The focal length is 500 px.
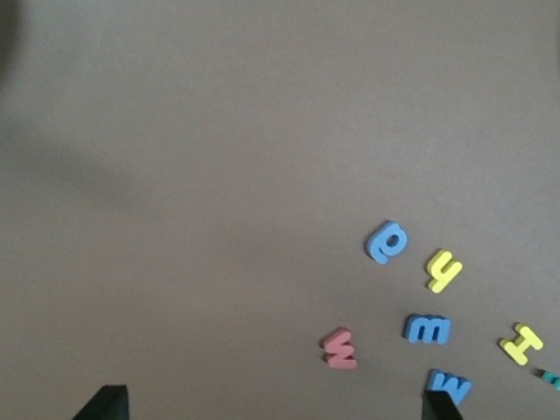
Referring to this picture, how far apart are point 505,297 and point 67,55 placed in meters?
0.404

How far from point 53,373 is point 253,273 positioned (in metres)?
0.173

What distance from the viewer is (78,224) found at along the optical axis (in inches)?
14.63

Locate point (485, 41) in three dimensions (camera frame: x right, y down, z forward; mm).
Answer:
(162, -133, 386)

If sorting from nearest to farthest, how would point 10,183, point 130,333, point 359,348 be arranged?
point 10,183
point 130,333
point 359,348

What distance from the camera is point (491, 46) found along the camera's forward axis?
38.7 cm

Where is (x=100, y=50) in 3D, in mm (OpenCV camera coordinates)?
(-123, -109, 350)

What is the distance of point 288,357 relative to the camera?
0.418m

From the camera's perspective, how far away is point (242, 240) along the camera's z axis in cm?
39.1

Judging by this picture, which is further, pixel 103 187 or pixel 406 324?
pixel 406 324

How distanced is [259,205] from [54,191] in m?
0.148

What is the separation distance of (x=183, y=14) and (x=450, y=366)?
369mm

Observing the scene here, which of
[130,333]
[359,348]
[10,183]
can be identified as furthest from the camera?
[359,348]

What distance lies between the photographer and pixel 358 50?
1.227 ft

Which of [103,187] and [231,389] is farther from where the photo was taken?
[231,389]

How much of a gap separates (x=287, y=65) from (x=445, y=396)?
0.284 meters

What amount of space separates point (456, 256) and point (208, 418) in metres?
0.253

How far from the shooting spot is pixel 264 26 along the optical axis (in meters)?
0.361

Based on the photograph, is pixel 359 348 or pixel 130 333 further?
pixel 359 348

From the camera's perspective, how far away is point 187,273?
391 millimetres

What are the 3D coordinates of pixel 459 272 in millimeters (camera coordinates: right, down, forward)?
(157, 54, 424)

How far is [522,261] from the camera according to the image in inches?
16.98

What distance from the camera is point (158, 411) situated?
411mm
